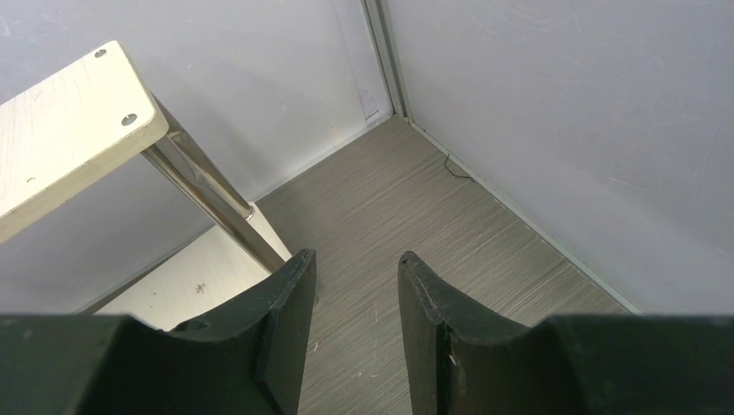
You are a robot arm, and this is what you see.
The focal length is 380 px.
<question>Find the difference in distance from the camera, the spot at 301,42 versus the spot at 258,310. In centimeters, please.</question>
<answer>About 49.7 cm</answer>
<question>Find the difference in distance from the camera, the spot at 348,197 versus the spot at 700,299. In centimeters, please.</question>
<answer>About 27.9 cm</answer>
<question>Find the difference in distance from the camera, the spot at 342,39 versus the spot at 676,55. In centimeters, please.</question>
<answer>About 35.2 cm</answer>
